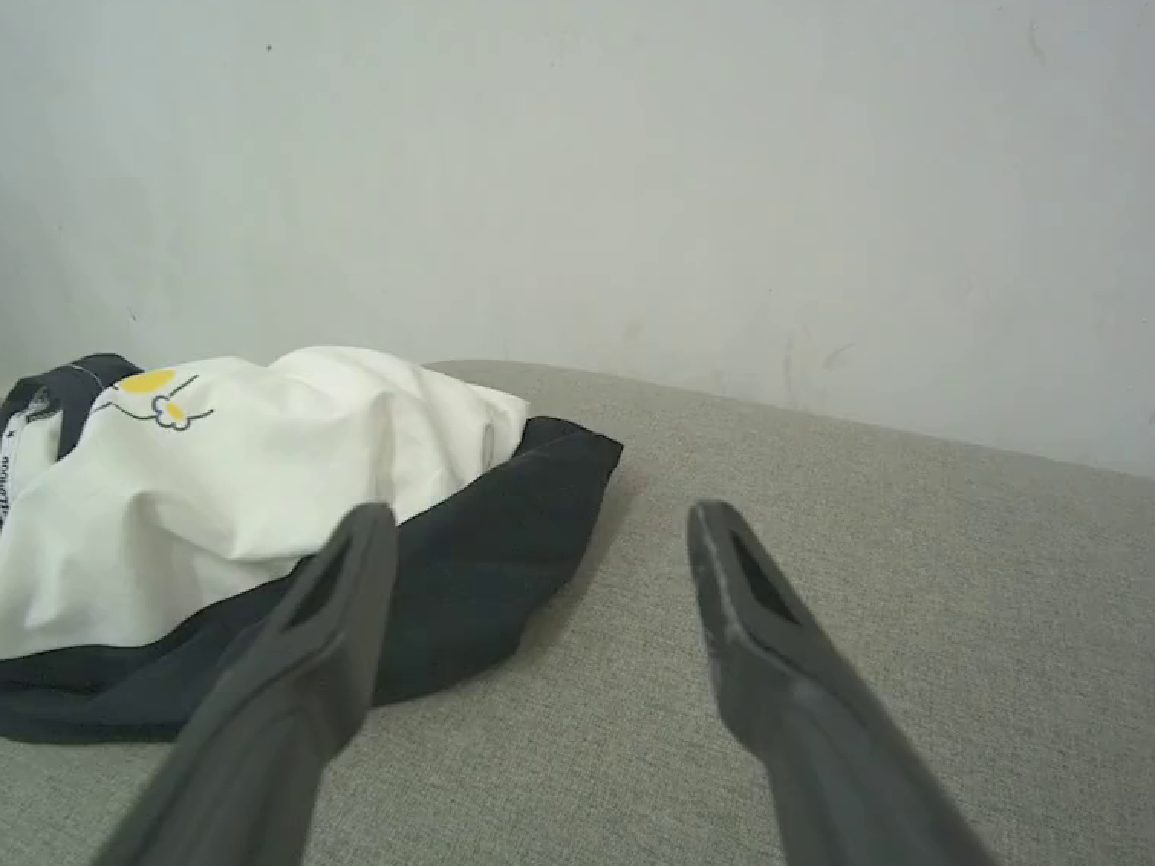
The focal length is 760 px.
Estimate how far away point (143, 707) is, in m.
0.27
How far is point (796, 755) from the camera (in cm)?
6.9
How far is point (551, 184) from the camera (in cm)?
66.2
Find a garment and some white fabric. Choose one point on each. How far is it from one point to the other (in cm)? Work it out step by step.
Garment: at (494, 543), depth ~ 29.9 cm
White fabric: at (230, 452), depth ~ 31.7 cm
Gap in the image plane ~ 11.9 cm
Depth gap = 31.7 - 29.9 = 1.8 cm
Straight-line distance = sqrt(gap in the image plane**2 + depth gap**2) = sqrt(11.9**2 + 1.8**2) = 12.0 cm
